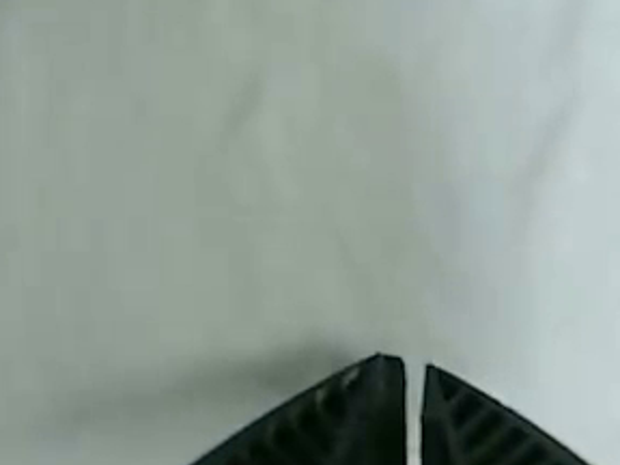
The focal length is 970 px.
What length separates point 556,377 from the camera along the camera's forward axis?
0.124 metres

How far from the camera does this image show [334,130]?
122 mm

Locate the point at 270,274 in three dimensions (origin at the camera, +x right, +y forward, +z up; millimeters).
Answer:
(-5, 124, -5)

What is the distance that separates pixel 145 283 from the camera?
0.124m

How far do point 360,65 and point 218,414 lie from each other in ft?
0.155

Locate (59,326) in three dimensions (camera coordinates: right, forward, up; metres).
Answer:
(-0.030, 0.125, -0.012)

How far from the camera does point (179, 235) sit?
123 millimetres

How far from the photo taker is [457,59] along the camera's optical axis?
120 mm

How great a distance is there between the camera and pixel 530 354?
12.4cm

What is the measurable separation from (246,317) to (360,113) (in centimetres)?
2.9

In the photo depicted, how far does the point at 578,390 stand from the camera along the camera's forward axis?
0.124m

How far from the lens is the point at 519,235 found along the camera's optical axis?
0.122 meters

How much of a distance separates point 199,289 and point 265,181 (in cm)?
1.6

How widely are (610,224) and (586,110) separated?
0.015 meters

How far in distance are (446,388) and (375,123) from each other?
0.111ft

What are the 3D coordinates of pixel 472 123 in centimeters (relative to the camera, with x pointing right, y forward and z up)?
(2.0, 12.1, 1.4)

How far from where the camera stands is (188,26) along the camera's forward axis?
121mm

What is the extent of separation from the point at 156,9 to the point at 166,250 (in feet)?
0.095
